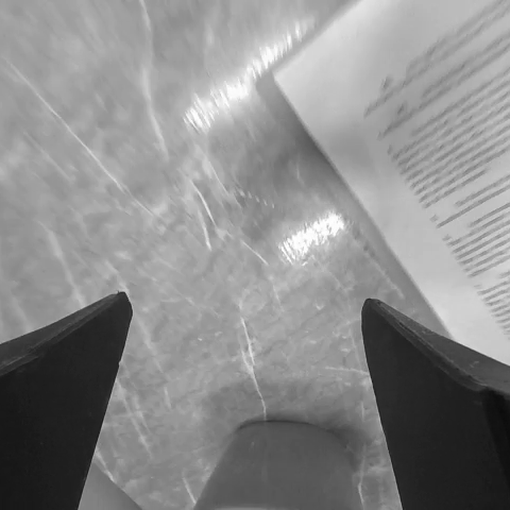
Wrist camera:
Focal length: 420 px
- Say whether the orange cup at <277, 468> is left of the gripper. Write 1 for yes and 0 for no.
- 0
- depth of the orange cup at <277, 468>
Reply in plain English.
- It's 245 mm away.
